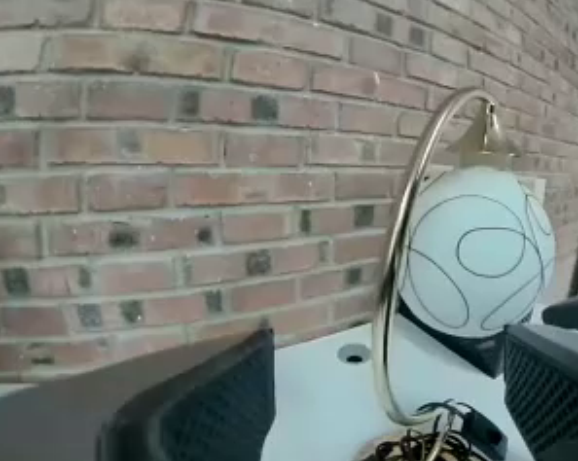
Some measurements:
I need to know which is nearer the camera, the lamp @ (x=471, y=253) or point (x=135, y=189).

I'd say the lamp @ (x=471, y=253).

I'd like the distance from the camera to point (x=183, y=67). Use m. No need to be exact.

0.37 m or so.

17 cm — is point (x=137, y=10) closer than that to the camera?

no

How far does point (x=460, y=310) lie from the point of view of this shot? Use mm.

164 mm, roughly.

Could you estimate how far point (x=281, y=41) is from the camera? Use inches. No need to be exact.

It's 15 in away.

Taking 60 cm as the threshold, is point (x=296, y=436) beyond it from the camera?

no

